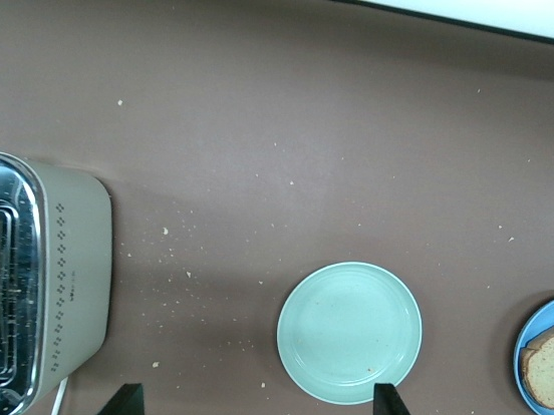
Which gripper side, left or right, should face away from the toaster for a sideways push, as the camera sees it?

right

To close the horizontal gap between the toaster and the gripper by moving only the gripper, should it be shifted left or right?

left

